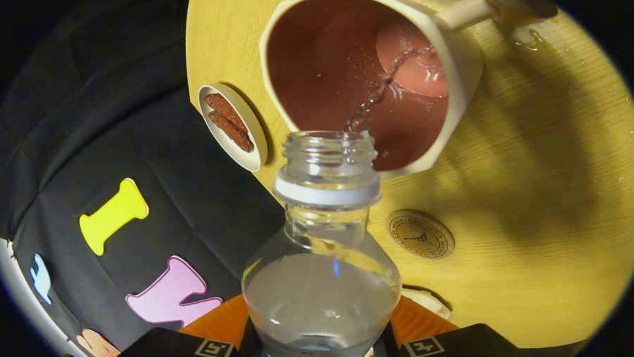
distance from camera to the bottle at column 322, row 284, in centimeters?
Close to 7.4 cm.
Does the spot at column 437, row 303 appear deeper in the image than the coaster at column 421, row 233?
yes
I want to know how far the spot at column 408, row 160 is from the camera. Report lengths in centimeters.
It's roughly 8.8 cm from the lens.
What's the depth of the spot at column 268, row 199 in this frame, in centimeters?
Estimated at 65.4 cm.
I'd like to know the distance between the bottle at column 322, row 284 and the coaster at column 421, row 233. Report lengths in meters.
It's about 0.219 m.
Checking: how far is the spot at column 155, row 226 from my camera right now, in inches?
Estimated at 21.1 in.
